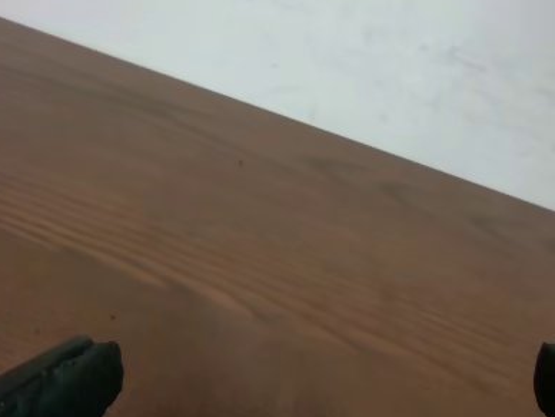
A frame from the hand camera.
Q: Which is further off, pixel (159,189) or pixel (362,101)? Tell me briefly.
A: Farther: pixel (362,101)
Q: Estimate the true distance between pixel (160,2) and pixel (331,333). Answer in centimeters. Tell me briefly.
A: They're about 45.7 cm apart.
Q: what depth is pixel (552,135) at
Answer in centimeters. Tell me briefly.
A: I'd estimate 54.3 cm.
Q: Determine the distance from pixel (552,135) to pixel (335,80). Answer in centimeters. Tell me briefly.
A: I get 28.1 cm.
Q: Give me the range from the camera to pixel (160,2). Answer in centimeters. Tell me briefly.
A: Pixel (160,2) sits about 57.7 cm away.
Q: Report the point-to-point distance between pixel (159,189) and pixel (368,90). Answer in centimeters. Tell me briefly.
A: Somewhere around 29.5 cm.
Q: Would you say pixel (331,333) sits under 10 cm away from the camera? Answer yes or no.
A: No.
